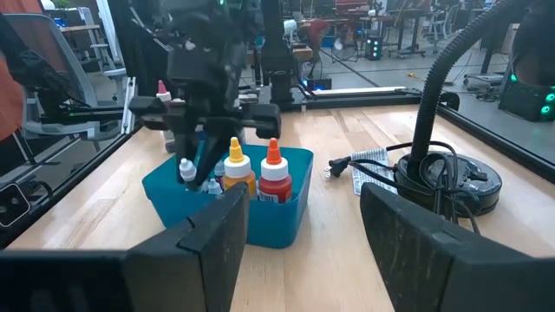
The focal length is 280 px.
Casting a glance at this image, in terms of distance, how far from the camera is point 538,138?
2393mm

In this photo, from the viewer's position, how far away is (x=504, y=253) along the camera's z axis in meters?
0.057

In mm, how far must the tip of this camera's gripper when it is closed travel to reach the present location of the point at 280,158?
166

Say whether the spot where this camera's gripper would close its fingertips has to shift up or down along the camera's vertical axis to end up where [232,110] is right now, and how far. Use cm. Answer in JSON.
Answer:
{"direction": "up", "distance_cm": 7.1}

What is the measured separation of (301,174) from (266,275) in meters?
0.147

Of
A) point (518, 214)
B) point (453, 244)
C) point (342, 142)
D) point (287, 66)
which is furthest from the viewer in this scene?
point (287, 66)

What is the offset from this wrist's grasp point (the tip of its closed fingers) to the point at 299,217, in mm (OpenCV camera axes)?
(12, 49, 206)

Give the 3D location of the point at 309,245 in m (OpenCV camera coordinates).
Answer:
(0.033, 0.097, 0.309)

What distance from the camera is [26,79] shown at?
0.666m

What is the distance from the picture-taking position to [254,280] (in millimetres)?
271

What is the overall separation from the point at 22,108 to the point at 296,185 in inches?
29.66

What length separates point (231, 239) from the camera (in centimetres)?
8.2

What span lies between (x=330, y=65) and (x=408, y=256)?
159.21 inches

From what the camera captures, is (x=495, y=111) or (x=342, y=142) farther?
(x=495, y=111)

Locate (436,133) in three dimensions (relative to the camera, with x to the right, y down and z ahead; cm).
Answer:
(31.7, -4.6, 56.6)

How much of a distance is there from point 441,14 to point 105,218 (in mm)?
4500

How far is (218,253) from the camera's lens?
0.231 feet

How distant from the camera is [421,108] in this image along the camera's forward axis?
1.185ft

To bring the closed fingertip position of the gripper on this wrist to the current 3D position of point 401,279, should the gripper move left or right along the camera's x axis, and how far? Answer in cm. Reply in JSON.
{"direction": "right", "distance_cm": 2.4}

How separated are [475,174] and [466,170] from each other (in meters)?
0.011

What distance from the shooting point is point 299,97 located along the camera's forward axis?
2.486 feet

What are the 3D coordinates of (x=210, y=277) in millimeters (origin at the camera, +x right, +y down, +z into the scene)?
(-16, 28, 66)

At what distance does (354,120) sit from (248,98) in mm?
298

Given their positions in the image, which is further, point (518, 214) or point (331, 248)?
point (518, 214)

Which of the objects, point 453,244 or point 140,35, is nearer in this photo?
point 453,244

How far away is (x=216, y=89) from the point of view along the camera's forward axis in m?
0.303

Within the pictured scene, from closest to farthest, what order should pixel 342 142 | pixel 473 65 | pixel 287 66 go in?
pixel 342 142 < pixel 287 66 < pixel 473 65
